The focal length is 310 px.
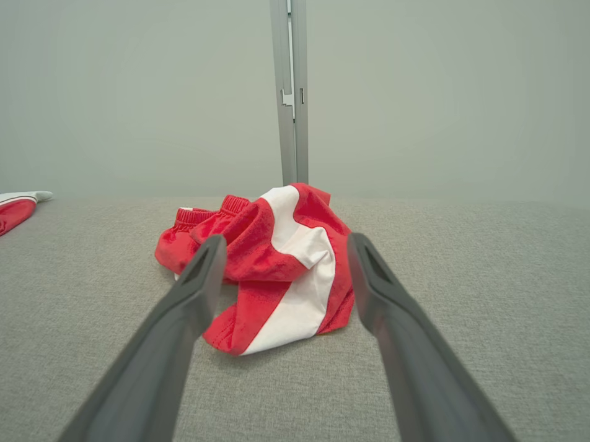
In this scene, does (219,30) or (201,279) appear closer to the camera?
(201,279)

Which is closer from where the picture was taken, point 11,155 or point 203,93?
point 203,93

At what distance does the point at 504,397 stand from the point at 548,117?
72.2 centimetres

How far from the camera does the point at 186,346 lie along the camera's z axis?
0.073 meters

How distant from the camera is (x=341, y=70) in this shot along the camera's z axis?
69.8 cm

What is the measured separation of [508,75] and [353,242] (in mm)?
772

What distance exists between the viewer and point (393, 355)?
2.85 inches

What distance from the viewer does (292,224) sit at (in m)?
0.262

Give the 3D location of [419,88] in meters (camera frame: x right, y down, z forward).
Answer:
(0.277, -0.294, 0.697)

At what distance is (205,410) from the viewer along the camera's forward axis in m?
0.203

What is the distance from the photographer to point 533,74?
65.4 cm

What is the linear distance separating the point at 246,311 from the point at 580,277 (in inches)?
12.81

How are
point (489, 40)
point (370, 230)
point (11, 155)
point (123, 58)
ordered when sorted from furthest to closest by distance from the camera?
point (11, 155)
point (123, 58)
point (489, 40)
point (370, 230)

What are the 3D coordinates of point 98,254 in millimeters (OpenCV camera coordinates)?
(-242, 42, 360)

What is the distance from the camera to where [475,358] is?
0.758ft

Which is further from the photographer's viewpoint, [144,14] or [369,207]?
[144,14]

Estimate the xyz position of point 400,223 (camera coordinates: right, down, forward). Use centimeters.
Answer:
(13.6, 0.3, 41.0)

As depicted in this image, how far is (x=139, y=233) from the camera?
0.404 metres

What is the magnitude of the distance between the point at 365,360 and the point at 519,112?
72.5 centimetres

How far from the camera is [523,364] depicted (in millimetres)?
226

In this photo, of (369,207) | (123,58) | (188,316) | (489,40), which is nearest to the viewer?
(188,316)

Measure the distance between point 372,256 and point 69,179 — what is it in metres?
1.079

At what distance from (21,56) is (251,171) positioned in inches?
26.63
